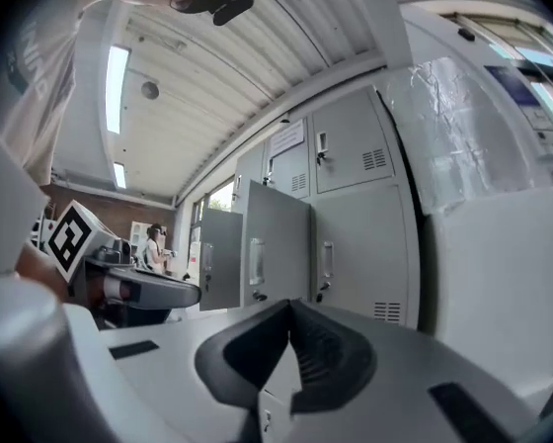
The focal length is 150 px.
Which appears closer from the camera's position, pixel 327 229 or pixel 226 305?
pixel 327 229

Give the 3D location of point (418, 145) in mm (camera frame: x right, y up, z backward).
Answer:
(449, 252, -329)

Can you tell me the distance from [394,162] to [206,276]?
75.9cm

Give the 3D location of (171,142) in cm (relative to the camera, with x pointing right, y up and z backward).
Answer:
(-179.2, 131.6, -211.9)

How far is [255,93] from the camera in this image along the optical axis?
1.42 metres

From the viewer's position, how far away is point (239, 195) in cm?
89.4

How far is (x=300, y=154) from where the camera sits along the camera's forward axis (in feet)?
1.99

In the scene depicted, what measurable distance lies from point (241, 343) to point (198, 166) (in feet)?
11.44

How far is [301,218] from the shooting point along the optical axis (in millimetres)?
488

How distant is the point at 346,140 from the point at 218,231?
0.61 m

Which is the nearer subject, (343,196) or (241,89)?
(343,196)

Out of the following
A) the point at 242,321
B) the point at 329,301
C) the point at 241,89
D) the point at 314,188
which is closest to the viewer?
the point at 242,321

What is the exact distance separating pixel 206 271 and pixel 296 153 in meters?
0.62

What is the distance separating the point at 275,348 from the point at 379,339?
68 millimetres

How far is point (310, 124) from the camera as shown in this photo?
603mm

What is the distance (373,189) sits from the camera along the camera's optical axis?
37.8 centimetres

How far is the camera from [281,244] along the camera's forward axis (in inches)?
16.20

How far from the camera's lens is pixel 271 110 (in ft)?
4.93

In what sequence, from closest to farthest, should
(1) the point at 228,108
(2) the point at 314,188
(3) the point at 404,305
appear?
(3) the point at 404,305 → (2) the point at 314,188 → (1) the point at 228,108

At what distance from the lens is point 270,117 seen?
1559 millimetres

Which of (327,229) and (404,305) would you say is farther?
(327,229)

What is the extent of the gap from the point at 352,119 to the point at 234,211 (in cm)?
76.6

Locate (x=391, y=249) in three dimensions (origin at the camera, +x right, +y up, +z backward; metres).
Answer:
(0.297, -0.073, -0.317)
